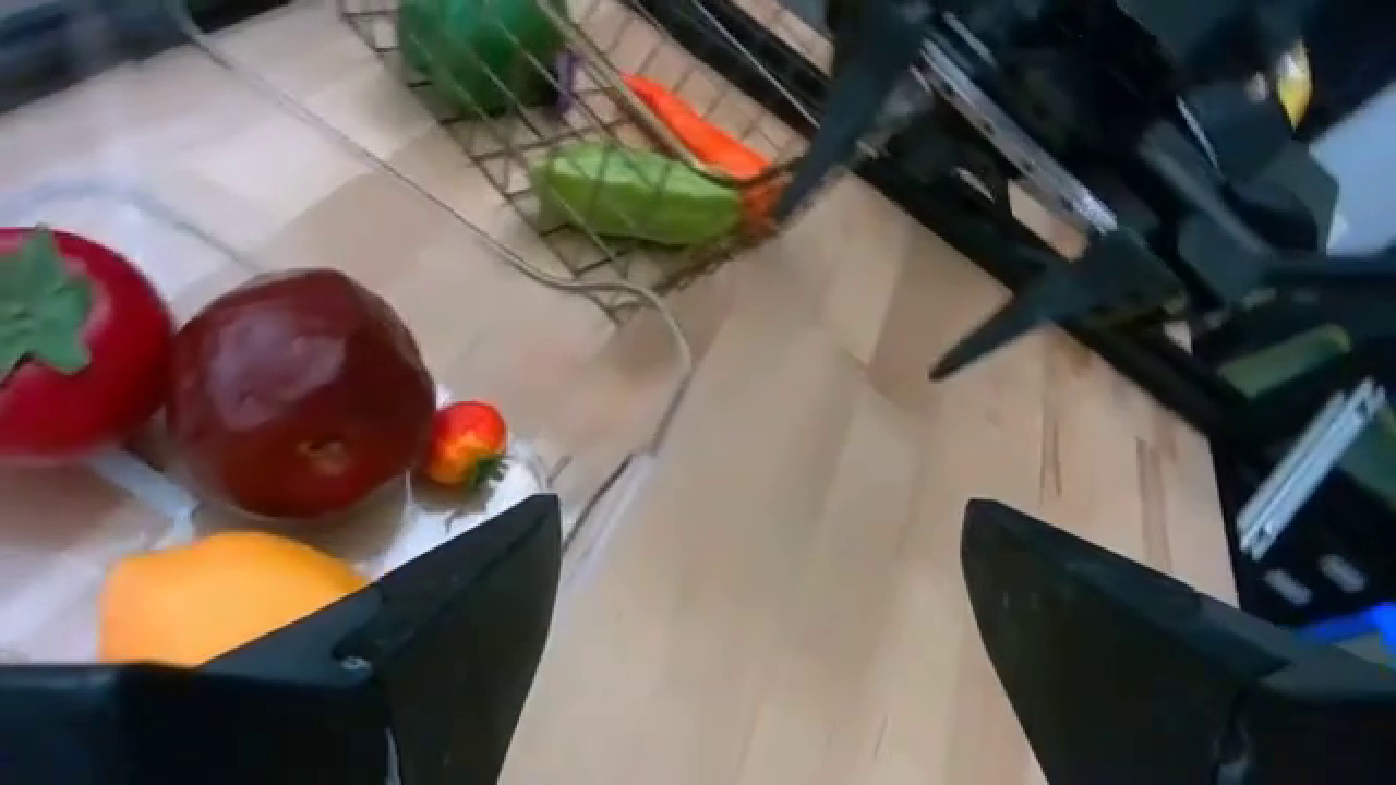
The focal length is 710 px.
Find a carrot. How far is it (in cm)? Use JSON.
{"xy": [696, 127], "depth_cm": 43.1}
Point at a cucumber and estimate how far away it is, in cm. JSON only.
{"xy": [633, 197], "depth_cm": 36.0}
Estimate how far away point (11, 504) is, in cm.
21.5
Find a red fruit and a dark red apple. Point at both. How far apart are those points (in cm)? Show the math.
Red fruit: at (53, 347), depth ≈ 18.3 cm
Dark red apple: at (295, 391), depth ≈ 19.7 cm
Gap in the image plane ≈ 5.7 cm
Depth gap = 19.7 - 18.3 = 1.4 cm
Straight-line distance = √(gap in the image plane² + depth gap²) = √(5.7² + 1.4²) = 5.9 cm
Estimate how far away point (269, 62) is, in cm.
34.2
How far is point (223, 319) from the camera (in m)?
0.201
